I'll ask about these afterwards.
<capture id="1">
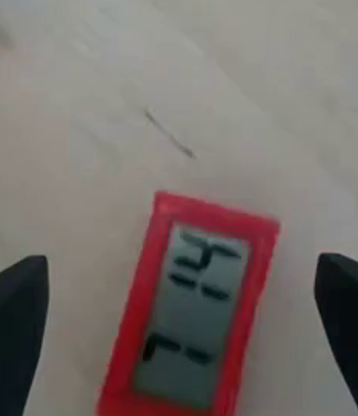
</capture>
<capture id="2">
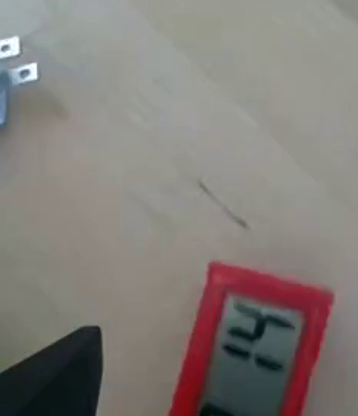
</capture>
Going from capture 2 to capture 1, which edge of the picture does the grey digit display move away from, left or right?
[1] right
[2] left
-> [1]
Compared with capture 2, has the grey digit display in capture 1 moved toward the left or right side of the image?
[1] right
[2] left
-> [2]
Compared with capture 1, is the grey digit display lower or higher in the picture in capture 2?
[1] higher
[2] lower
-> [2]
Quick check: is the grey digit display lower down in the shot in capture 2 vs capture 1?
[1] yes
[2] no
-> [1]
